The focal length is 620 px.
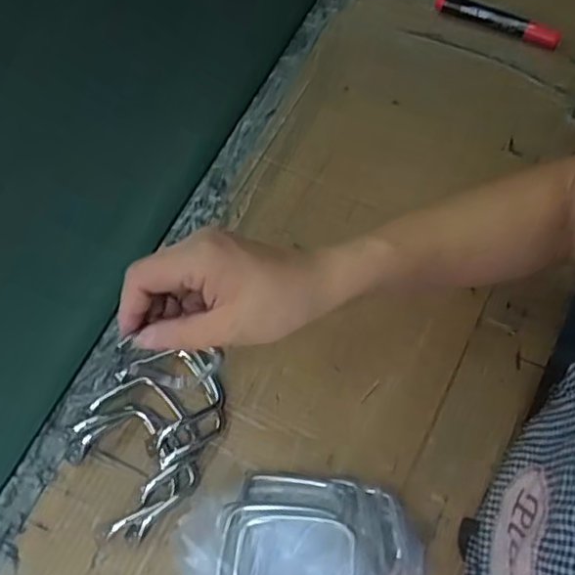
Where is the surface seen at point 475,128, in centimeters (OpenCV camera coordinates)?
(18.2, -15.3, 60.6)

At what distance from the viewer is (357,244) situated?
1.303 feet

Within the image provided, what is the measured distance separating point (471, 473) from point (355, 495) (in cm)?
9.7

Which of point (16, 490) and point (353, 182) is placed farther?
point (353, 182)

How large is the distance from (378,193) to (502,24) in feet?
0.646

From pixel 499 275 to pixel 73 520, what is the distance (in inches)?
14.71

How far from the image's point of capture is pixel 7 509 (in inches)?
19.36

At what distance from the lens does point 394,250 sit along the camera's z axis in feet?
1.331

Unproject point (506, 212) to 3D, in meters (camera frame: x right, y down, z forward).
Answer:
(0.145, -0.049, 0.411)

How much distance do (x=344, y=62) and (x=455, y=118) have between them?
12.2cm

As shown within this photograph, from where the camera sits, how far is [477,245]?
0.423 metres

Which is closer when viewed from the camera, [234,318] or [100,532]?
[234,318]

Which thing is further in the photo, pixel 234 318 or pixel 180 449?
pixel 180 449

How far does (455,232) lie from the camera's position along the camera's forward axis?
0.416 meters

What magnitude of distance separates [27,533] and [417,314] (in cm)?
35.9

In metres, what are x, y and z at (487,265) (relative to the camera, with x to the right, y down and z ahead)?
(0.140, -0.015, 0.433)

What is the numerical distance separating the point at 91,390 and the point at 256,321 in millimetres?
216

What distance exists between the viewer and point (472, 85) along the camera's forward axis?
61.7 centimetres

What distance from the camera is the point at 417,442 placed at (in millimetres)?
493

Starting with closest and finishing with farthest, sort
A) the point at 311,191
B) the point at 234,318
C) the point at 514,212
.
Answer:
1. the point at 234,318
2. the point at 514,212
3. the point at 311,191

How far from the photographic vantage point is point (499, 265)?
43.3cm

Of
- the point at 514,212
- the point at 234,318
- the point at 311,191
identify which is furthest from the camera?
the point at 311,191

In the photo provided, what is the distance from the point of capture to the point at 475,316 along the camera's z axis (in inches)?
20.97
